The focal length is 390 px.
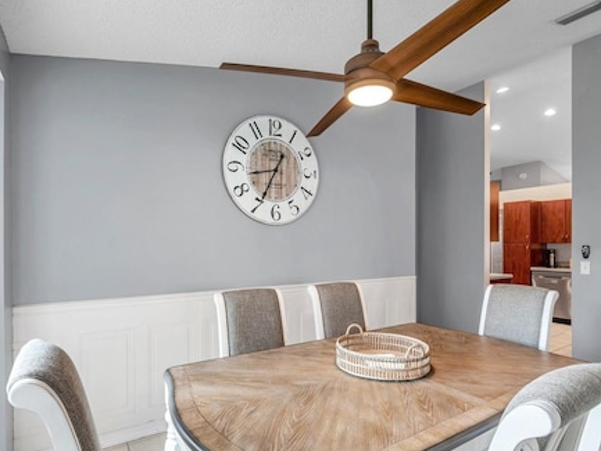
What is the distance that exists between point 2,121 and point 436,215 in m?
3.96

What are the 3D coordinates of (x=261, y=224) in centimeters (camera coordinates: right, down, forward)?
(-31, 0, 313)

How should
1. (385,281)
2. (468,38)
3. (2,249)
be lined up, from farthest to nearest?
(385,281) → (468,38) → (2,249)

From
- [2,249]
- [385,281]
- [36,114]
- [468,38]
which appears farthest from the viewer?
[385,281]

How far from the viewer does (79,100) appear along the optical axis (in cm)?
258

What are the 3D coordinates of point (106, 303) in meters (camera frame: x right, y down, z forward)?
(-1.28, 0.52, 2.53)

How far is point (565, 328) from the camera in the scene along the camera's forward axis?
18.3 ft

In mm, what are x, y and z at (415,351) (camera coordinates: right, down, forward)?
(489, 538, 1597)

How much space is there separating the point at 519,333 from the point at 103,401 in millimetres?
2606

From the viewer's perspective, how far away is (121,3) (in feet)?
7.27

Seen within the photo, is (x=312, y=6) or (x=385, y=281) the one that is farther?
(x=385, y=281)

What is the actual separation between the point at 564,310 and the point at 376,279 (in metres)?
3.89

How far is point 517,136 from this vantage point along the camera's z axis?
5923mm

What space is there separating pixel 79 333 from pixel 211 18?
214 cm

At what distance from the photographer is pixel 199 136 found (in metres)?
2.92

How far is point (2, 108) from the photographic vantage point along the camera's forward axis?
212 cm

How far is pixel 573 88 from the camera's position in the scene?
11.0 feet

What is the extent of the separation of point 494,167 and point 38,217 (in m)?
8.07

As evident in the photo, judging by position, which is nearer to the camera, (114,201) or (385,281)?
(114,201)

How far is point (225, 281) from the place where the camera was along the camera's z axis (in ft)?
9.71

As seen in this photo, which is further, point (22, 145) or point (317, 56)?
point (317, 56)

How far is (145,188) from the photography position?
107 inches

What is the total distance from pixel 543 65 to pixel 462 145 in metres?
0.96
